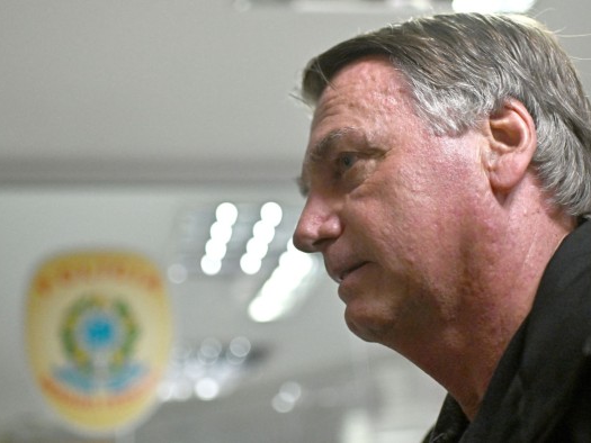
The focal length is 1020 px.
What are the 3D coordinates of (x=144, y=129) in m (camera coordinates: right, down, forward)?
(-0.43, -0.26, 2.88)

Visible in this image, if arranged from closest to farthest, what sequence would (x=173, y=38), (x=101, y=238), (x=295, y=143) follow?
1. (x=173, y=38)
2. (x=295, y=143)
3. (x=101, y=238)

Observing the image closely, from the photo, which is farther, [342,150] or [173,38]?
[173,38]

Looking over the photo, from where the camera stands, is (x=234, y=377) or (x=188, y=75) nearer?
(x=188, y=75)

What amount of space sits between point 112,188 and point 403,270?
228 cm

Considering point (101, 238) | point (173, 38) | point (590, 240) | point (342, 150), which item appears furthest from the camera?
point (101, 238)

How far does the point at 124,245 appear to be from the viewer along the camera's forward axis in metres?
3.62

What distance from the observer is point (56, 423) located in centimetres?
349

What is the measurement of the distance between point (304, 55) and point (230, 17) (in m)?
0.26

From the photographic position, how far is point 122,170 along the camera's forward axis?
3.07m

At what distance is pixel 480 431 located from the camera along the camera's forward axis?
89 centimetres

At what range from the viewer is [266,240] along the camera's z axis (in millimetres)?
3675

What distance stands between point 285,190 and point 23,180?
82cm

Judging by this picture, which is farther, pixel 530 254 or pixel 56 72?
pixel 56 72

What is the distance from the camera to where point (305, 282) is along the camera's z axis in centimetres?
388

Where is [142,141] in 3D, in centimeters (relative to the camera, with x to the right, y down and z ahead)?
(-44, -23, 293)

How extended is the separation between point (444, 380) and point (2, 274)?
2.75 metres

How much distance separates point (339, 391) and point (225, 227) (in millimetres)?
757

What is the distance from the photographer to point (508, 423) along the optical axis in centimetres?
85

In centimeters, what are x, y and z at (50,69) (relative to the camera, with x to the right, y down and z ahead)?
(-62, -39, 260)

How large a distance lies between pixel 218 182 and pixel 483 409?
2.37 metres

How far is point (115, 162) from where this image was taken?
3025 mm

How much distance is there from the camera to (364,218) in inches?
40.3
